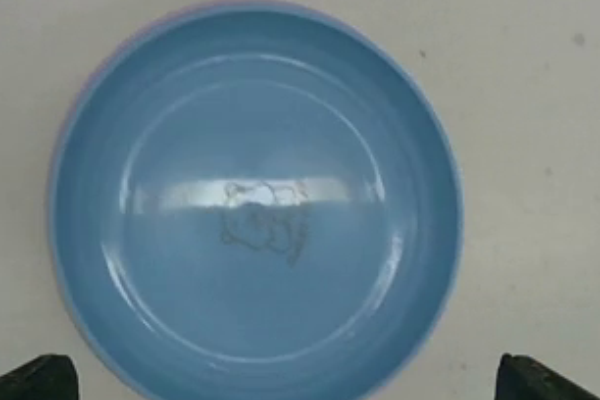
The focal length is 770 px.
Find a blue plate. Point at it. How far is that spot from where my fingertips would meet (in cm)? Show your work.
Where the fingertips would meet: at (282, 371), depth ≈ 14.9 cm
Blue plate: at (257, 193), depth ≈ 39.6 cm
Forward = object depth - fingertip depth = 39.6 - 14.9 = 24.7 cm
Right of the fingertips ≈ -2.3 cm
Down from the fingertips ≈ -6.5 cm
Total distance = √(forward² + right² + down²) = √(24.7² + (-2.3)² + (-6.5)²) = 25.6 cm
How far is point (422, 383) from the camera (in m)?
0.433
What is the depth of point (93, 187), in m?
0.363
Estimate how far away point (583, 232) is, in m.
0.449
